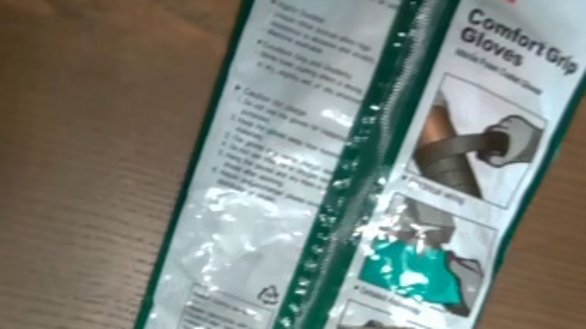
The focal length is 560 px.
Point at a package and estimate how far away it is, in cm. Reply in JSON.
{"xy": [427, 24], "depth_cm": 20.4}
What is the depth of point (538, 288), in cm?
24.4
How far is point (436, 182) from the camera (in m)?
0.214
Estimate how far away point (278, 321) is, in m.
0.227
